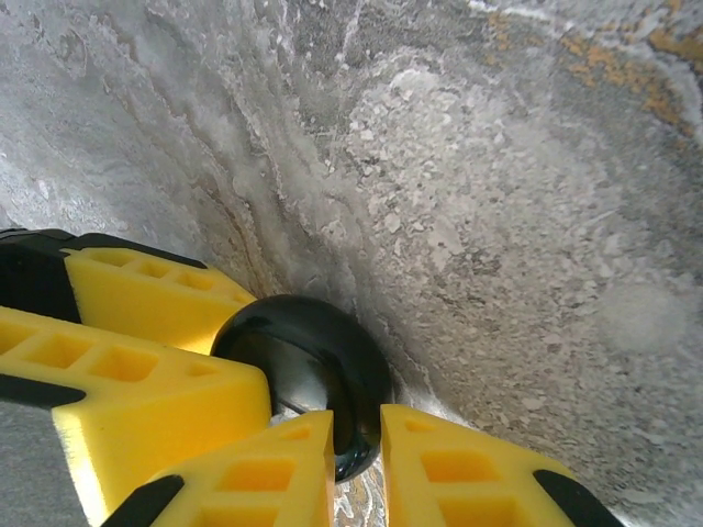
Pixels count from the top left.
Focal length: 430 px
Query: What's the distance to the surface at x=502, y=312 from the camera position in mm? Return JSON.
Result: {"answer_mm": 82}
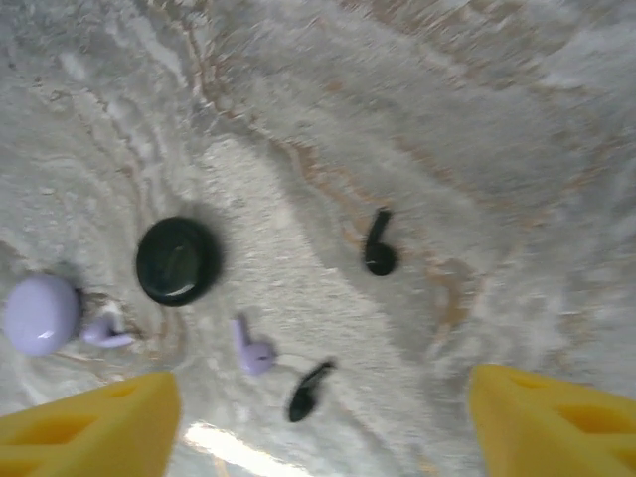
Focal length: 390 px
Query: What's the distance to the surface at x=527, y=223 from the camera position in mm? Return JSON.
Result: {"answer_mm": 170}
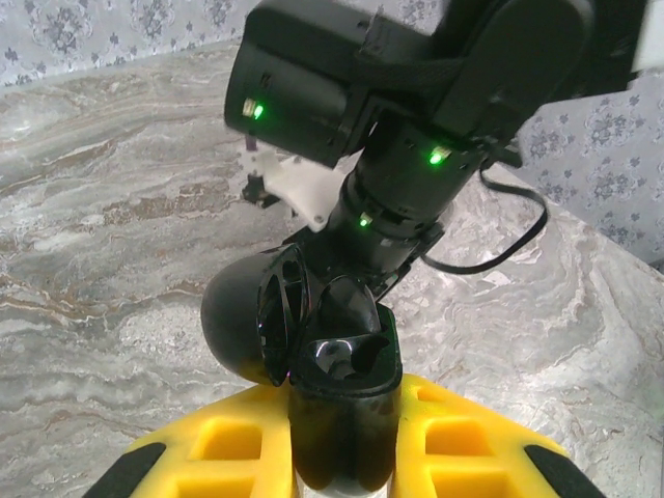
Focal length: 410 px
Query: What's the distance to the surface at x=481, y=421 from the camera position in mm? Return JSON.
Result: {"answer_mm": 68}
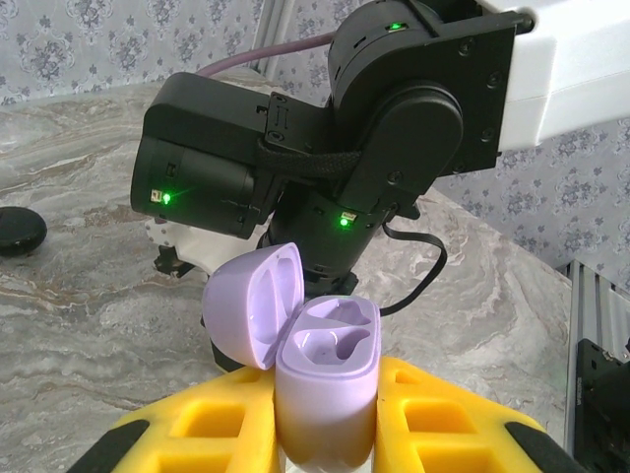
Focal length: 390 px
Query: What's the distance to the surface at x=401, y=228 from the camera position in mm? Return JSON.
Result: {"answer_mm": 559}
